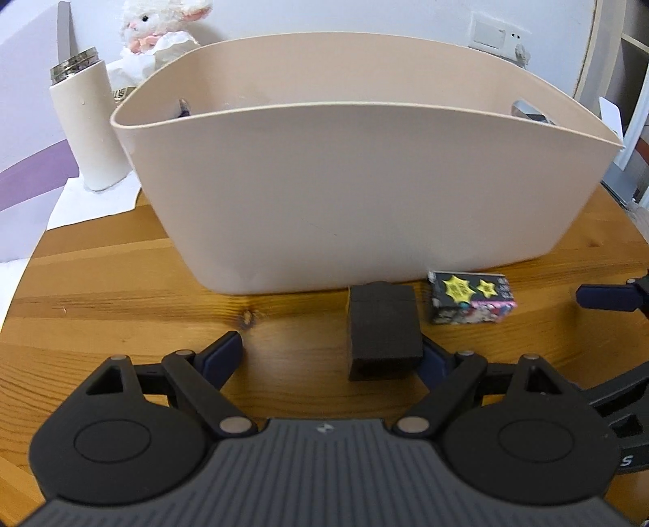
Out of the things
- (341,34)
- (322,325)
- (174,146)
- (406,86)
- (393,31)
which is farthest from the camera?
(393,31)

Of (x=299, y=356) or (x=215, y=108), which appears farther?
(x=215, y=108)

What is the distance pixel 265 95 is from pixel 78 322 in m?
0.249

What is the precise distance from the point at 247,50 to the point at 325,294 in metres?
0.219

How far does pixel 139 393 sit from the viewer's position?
68 millimetres

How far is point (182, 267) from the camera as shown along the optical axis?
19.3cm

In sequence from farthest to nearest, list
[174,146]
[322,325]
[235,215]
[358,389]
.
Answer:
[322,325], [358,389], [235,215], [174,146]

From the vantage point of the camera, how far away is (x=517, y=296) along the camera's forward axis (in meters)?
0.179

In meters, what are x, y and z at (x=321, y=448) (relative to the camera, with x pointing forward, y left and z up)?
(0.053, 0.001, -0.037)

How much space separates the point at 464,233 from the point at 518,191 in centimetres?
3.7

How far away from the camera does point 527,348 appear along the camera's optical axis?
0.508 ft

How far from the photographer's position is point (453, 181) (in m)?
0.112

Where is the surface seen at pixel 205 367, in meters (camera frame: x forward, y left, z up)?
(0.102, 0.046, -0.038)

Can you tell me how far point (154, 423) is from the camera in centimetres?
5.4

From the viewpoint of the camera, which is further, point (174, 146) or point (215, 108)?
point (215, 108)

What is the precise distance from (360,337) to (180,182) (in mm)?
95

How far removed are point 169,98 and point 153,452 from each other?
7.79 inches

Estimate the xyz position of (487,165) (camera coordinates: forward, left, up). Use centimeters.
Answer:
(10.6, -6.5, 4.1)

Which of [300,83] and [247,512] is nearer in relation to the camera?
[247,512]

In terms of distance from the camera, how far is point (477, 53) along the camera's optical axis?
8.73 inches

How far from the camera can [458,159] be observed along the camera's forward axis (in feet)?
0.337

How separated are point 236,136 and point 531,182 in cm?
13.0

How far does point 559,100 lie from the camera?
0.164 meters
